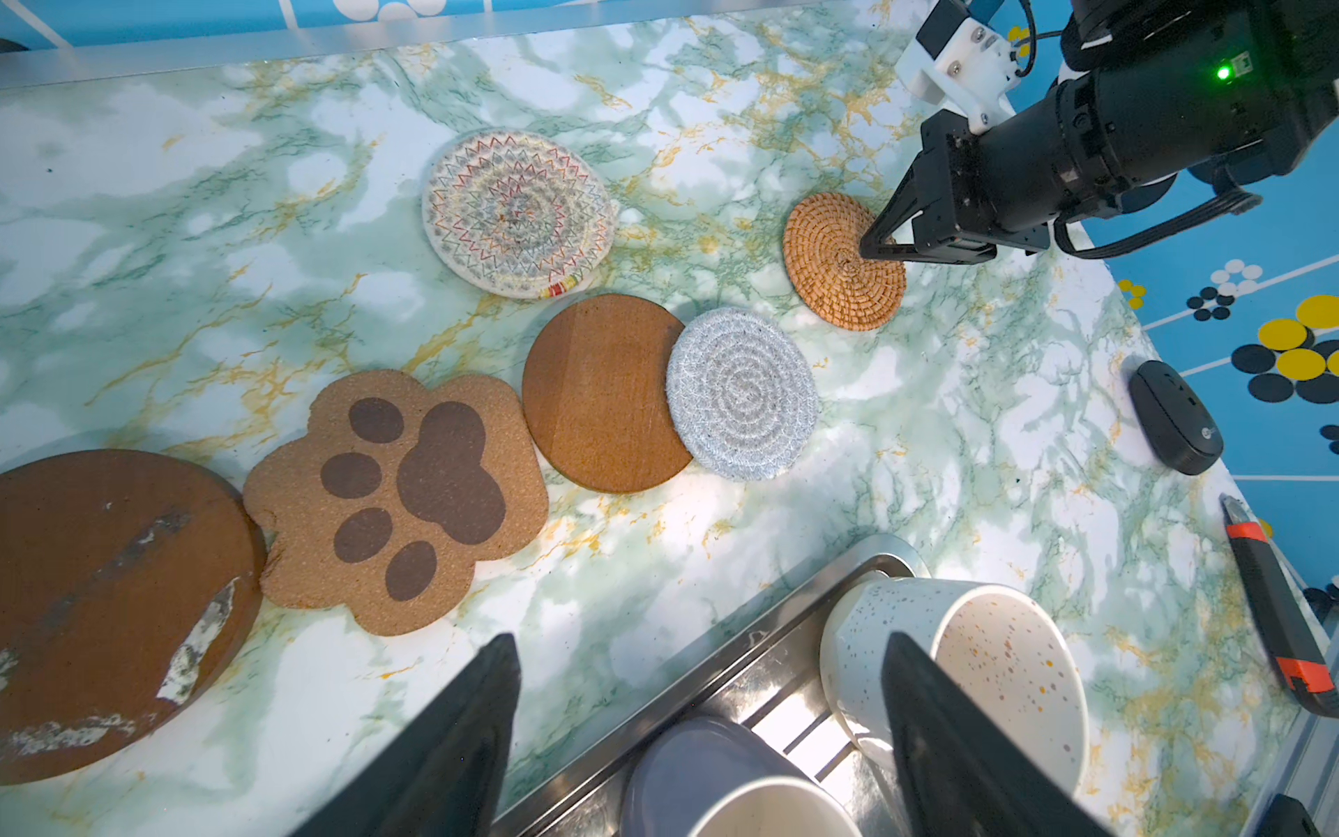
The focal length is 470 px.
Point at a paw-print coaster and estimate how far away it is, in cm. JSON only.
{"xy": [406, 500], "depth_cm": 22.5}
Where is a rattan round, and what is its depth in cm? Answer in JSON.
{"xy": [835, 280], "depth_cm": 34.5}
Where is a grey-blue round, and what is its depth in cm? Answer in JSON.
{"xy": [744, 392], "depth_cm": 29.1}
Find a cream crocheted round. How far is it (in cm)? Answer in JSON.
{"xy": [517, 210], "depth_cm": 28.1}
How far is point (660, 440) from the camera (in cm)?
27.0
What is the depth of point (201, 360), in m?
0.218
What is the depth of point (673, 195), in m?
0.326
